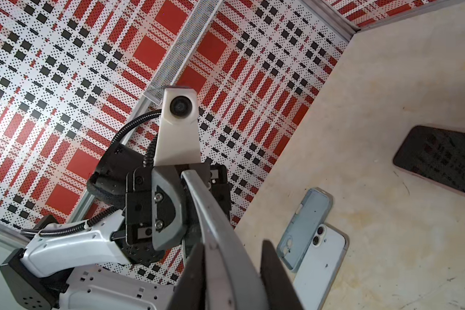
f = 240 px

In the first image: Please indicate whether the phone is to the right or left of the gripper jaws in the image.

right

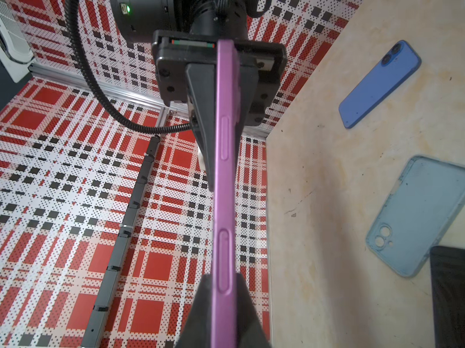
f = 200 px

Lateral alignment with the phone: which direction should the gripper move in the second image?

right

